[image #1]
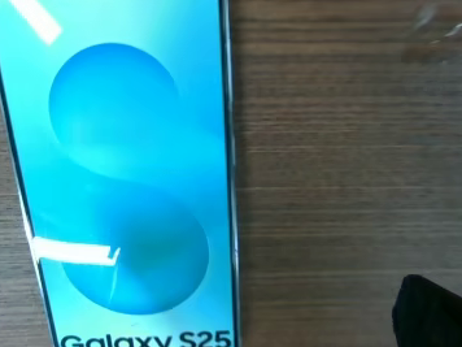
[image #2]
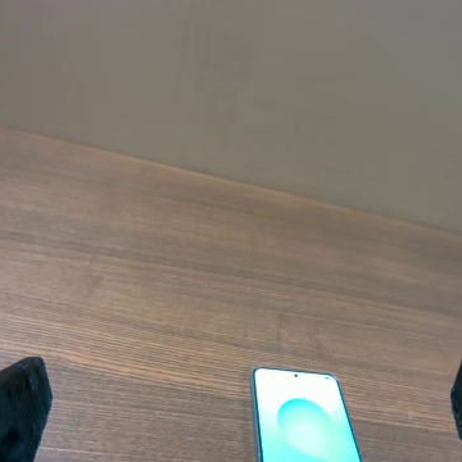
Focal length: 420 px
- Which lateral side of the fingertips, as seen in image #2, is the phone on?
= right
